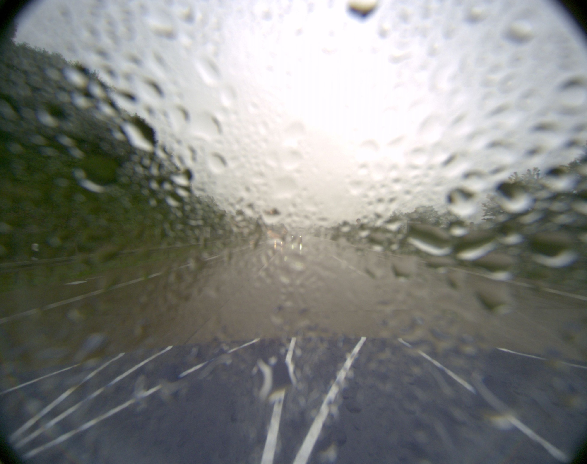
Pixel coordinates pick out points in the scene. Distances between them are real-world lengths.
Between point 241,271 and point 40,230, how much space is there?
13.1m

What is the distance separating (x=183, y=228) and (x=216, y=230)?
259 inches

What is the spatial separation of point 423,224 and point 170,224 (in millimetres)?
38299

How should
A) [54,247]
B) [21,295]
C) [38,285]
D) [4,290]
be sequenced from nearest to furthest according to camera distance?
1. [21,295]
2. [4,290]
3. [38,285]
4. [54,247]

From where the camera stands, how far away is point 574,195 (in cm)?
2423

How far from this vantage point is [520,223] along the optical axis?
102 feet

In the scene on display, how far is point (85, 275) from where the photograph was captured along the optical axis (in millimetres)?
8578

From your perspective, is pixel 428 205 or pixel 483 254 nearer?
pixel 483 254

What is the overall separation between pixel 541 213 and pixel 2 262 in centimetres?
4851

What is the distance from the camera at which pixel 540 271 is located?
6.21m

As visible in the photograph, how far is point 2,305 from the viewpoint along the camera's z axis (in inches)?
203

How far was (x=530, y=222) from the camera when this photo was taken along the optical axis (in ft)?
89.1

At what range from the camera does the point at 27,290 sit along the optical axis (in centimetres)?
664

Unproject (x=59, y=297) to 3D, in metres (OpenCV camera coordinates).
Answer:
(-6.55, 1.76, 5.74)

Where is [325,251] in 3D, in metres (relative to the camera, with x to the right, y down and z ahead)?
(2.57, 1.39, 17.03)

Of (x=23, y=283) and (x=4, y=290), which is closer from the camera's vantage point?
(x=4, y=290)

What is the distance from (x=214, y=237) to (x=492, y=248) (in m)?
35.8

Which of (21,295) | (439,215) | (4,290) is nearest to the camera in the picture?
(21,295)

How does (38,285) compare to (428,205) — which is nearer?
(38,285)

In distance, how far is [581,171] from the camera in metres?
21.7

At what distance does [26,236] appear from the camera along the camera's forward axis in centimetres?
1119

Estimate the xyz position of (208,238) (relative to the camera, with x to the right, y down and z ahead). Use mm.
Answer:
(-13145, 616, 31374)

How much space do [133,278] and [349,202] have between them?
2992 centimetres
